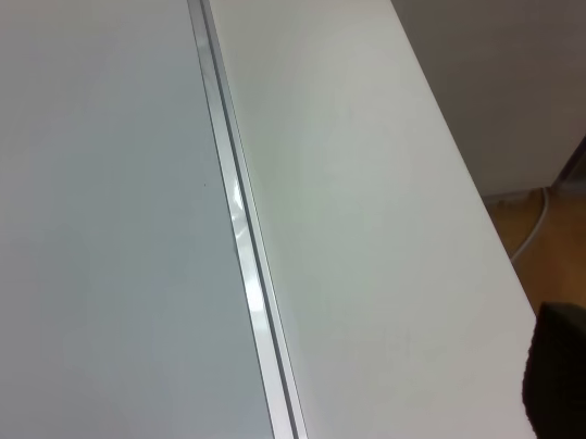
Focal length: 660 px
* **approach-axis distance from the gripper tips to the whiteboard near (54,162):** 32 centimeters
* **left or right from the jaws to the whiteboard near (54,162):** left
